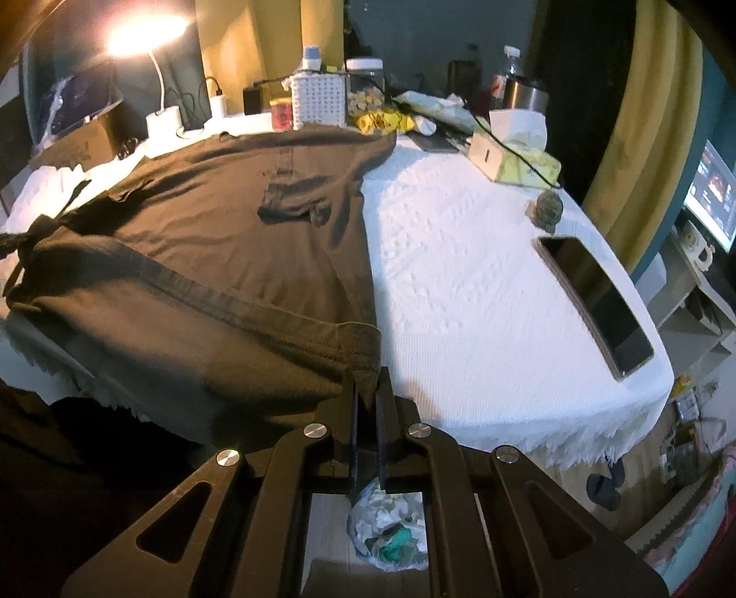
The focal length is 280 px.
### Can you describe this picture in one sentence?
A black gripper reaches toward a brown garment spread on a table with a white cloth, with a lit lamp, a phone, a tissue box and other household items around it.

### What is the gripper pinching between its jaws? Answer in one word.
Fabric

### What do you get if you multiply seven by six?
Forty-two

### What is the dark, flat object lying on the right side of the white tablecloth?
A smartphone

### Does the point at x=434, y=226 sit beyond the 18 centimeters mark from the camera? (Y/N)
Y

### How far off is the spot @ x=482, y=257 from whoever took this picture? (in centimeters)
23.8 centimeters

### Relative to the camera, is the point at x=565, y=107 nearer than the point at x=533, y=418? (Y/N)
N

